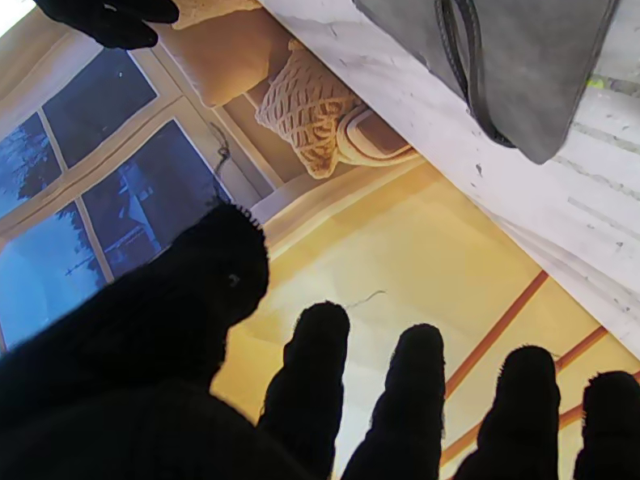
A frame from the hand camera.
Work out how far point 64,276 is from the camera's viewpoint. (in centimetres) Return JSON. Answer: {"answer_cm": 74.3}
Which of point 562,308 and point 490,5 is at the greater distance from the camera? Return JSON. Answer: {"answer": "point 562,308"}
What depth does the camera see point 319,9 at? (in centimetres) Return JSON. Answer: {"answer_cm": 52.7}
